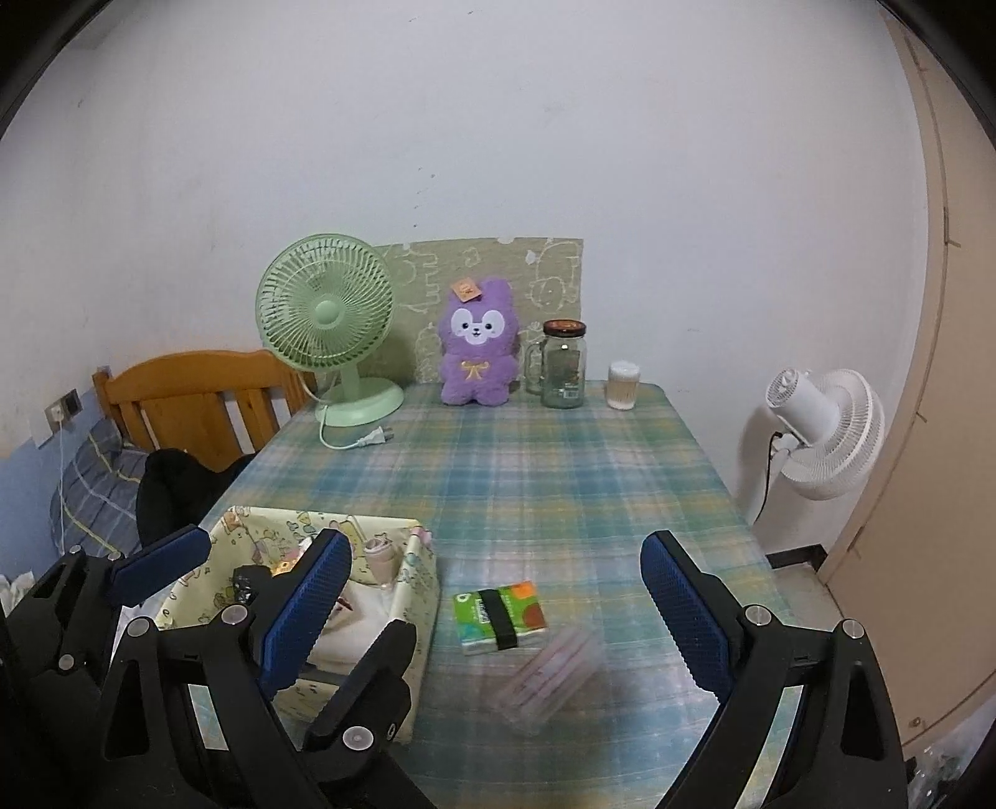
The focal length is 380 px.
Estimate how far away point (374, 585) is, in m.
0.318
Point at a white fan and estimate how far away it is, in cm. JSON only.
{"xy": [800, 400], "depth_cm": 54.4}
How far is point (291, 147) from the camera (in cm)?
52.4
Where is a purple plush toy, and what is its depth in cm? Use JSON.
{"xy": [479, 366], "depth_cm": 64.1}
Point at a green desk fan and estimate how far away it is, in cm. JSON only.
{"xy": [323, 296], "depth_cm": 48.3}
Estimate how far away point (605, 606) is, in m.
0.317
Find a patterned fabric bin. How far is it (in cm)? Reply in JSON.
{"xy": [250, 534], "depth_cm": 30.9}
